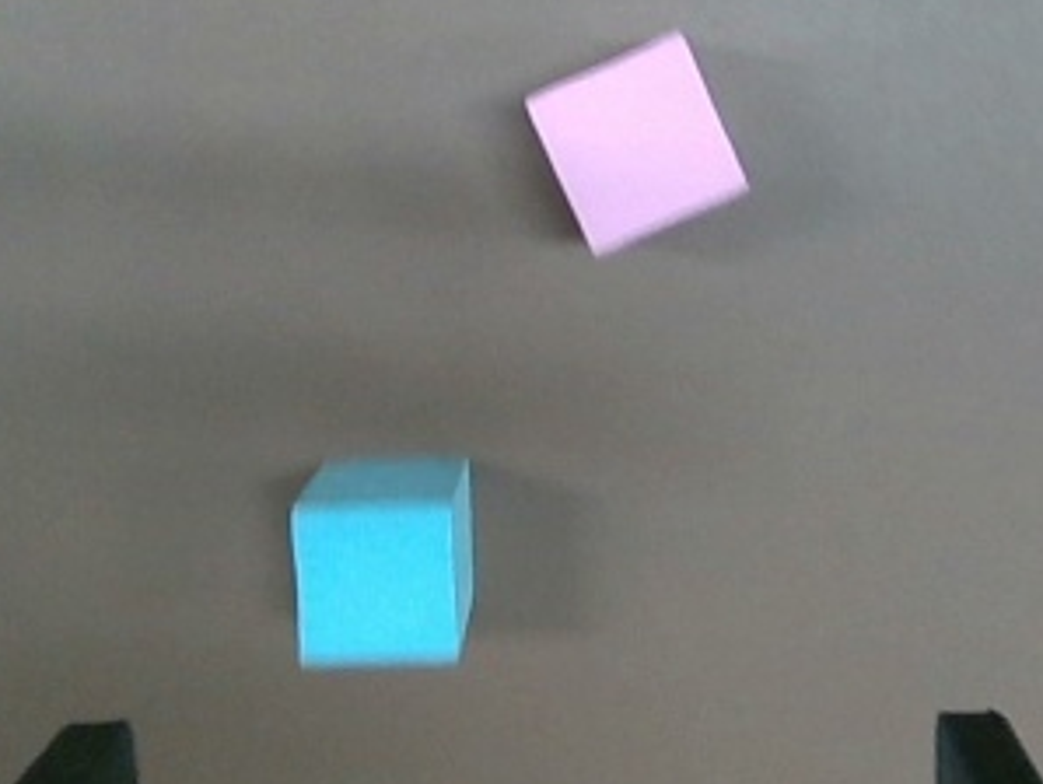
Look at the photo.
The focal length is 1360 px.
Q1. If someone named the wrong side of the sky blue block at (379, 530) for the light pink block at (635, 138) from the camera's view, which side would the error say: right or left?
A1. left

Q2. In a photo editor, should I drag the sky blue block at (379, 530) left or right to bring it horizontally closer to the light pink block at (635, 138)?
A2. right

